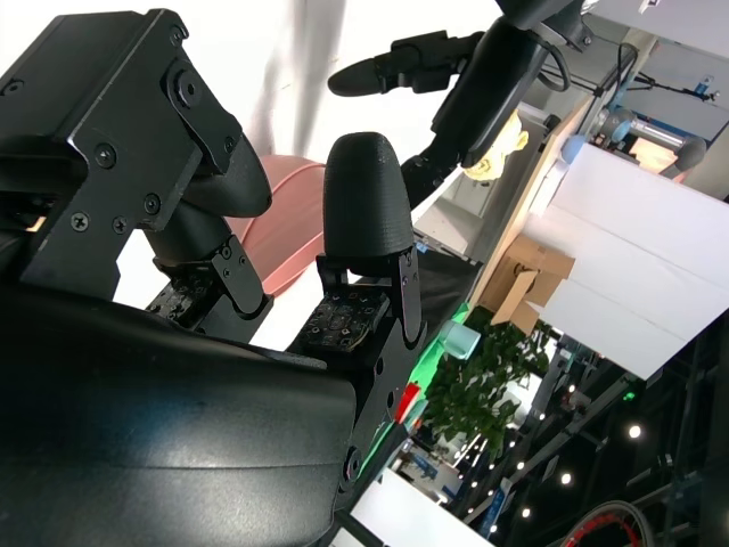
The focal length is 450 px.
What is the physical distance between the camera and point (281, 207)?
312 millimetres

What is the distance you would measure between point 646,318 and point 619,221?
48.8cm

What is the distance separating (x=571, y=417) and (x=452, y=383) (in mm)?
1678

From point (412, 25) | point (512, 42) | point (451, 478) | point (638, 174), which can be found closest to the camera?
point (512, 42)

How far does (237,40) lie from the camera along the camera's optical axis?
10.47 inches

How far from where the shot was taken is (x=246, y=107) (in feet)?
0.988

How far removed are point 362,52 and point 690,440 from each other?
149.28 inches

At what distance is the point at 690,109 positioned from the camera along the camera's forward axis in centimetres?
278.6

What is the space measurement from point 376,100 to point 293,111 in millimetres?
141

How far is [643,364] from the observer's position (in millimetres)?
2167

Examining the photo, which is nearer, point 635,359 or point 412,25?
point 412,25

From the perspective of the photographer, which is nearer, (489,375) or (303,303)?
(303,303)

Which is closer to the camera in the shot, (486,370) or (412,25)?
(412,25)

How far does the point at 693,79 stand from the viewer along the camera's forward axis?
107.41 inches

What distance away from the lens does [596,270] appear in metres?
2.084

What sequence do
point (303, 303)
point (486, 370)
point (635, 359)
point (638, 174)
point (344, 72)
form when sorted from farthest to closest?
1. point (486, 370)
2. point (635, 359)
3. point (638, 174)
4. point (303, 303)
5. point (344, 72)

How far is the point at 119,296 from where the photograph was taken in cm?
28.5

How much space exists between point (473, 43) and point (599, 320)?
2.177 metres

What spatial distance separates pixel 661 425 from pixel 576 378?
2.991ft

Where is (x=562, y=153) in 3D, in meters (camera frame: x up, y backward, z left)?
(0.540, -1.955, -0.851)

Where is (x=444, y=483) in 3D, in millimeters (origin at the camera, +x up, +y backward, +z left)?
(-1962, -4237, -733)

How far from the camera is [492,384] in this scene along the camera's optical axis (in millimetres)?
3677

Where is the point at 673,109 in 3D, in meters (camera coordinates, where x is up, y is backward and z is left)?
(1.060, -2.821, -1.947)
